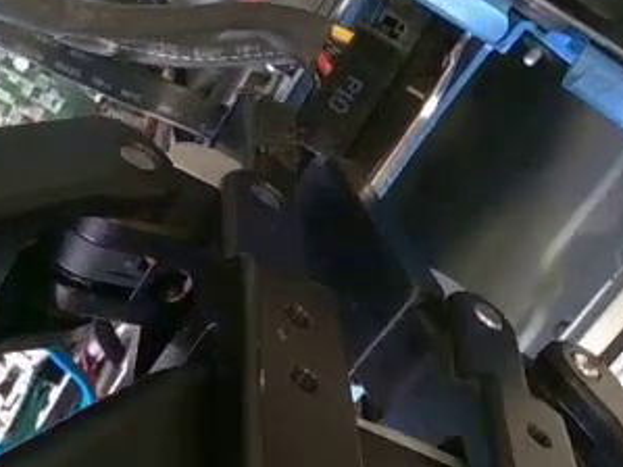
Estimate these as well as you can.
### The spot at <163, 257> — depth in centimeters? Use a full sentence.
The image puts the spot at <163, 257> at a depth of 10.7 centimeters.

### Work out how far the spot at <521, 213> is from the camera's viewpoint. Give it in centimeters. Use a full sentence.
The spot at <521, 213> sits 21.1 centimeters from the camera.

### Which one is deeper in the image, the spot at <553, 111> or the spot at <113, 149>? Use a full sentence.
In terms of distance to the camera, between the spot at <113, 149> and the spot at <553, 111> the larger belongs to the spot at <553, 111>.

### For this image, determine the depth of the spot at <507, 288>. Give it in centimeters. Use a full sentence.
The z-distance from the camera to the spot at <507, 288> is 19.8 centimeters.

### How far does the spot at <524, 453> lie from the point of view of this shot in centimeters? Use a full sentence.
The image puts the spot at <524, 453> at a depth of 9.1 centimeters.

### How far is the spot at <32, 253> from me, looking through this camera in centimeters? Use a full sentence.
Judging by eye, the spot at <32, 253> is 10.3 centimeters from the camera.

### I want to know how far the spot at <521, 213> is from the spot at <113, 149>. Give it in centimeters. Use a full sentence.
As the crow flies, the spot at <521, 213> to the spot at <113, 149> is 13.1 centimeters.

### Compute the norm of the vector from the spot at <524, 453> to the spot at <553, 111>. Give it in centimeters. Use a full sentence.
The 3D distance between the spot at <524, 453> and the spot at <553, 111> comes to 15.0 centimeters.

